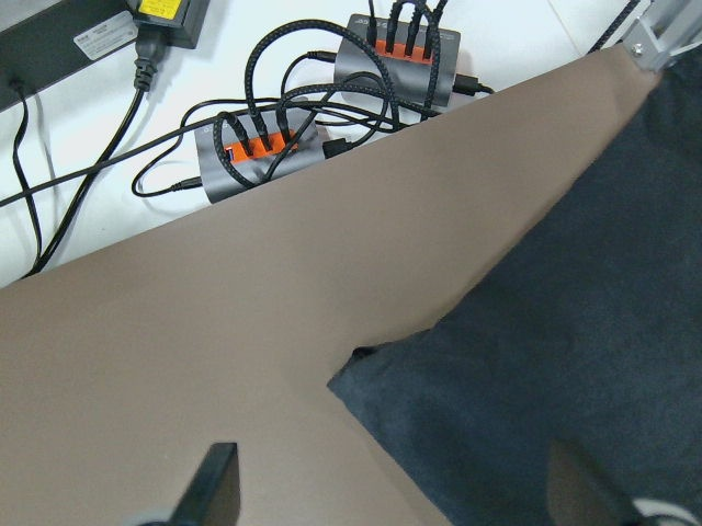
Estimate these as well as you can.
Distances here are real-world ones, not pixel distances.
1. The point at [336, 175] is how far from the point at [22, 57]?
308 millimeters
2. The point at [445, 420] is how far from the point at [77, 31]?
437 millimeters
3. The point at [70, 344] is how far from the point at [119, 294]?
45 millimeters
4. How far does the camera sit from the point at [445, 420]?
299 millimeters
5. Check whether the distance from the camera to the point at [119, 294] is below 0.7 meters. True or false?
True
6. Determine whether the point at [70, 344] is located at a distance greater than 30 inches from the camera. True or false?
False
